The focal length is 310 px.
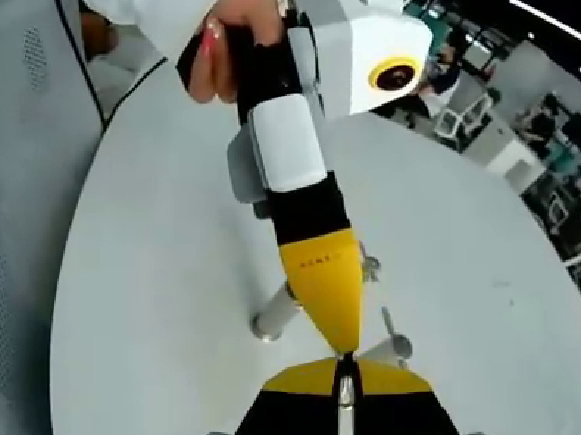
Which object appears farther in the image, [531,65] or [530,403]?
[531,65]

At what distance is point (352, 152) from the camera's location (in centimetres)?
47.7

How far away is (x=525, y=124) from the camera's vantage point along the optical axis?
3.479m

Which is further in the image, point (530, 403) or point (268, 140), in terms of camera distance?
point (530, 403)

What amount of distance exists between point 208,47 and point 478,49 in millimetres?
5649

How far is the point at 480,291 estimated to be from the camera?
1.251ft

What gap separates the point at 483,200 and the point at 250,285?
0.634 metres

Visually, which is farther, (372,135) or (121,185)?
(372,135)

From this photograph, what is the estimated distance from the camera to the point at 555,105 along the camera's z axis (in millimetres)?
3335

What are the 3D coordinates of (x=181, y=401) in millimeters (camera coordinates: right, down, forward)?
(-72, 114, 162)

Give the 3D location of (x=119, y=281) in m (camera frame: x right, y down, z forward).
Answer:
(-0.125, 0.045, 0.198)

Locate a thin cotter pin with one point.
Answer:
[346,372]

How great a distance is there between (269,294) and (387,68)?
18.7 centimetres

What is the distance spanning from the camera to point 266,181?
0.102m

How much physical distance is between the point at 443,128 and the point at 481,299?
2.362m

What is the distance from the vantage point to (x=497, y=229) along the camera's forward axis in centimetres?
57.1

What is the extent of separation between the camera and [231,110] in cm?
40.7

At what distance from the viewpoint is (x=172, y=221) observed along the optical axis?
9.95 inches
